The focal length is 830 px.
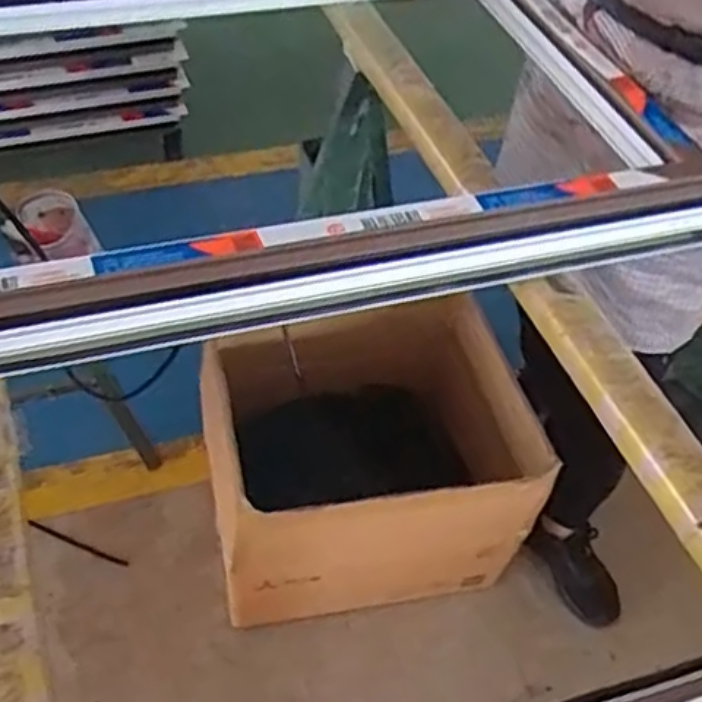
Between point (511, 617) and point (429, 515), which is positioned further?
point (511, 617)

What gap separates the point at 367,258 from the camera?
2.710 feet

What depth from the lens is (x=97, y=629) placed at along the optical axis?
1480mm

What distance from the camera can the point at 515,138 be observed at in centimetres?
128.4

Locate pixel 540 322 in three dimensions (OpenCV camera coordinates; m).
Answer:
(0.197, -0.029, 0.904)

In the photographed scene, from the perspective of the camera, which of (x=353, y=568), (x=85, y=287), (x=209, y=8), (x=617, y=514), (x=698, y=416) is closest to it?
(x=85, y=287)

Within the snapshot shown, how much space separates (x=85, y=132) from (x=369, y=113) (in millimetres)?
1212

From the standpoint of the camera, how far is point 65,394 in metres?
1.448

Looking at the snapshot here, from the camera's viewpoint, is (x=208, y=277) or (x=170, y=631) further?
(x=170, y=631)

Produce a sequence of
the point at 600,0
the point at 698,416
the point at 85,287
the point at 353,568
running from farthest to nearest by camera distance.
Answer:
1. the point at 698,416
2. the point at 353,568
3. the point at 600,0
4. the point at 85,287

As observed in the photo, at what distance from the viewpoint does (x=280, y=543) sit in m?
1.259

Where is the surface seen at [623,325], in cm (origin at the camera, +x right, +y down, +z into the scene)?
(38.7, -3.5, 123.9)

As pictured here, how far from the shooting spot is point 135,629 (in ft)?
4.876

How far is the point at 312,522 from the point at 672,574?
723mm

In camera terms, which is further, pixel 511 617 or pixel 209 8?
pixel 511 617

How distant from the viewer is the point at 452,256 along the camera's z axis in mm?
863

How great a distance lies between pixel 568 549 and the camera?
5.166 ft

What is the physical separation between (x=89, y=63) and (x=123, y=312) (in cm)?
149.2

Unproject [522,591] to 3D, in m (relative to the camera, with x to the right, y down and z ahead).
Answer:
(0.319, 0.452, 1.580)

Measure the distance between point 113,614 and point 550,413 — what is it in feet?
2.917

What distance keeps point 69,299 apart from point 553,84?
32.68 inches

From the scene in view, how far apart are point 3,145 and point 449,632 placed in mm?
1621

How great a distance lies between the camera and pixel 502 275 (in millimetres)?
904
